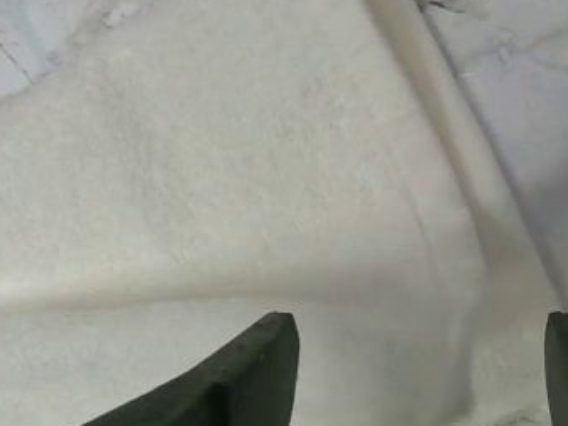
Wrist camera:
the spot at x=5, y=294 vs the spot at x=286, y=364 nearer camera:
the spot at x=286, y=364
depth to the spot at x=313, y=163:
0.21 m
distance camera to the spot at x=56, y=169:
0.24 m
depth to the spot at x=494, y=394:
0.20 m
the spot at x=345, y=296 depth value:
0.22 m
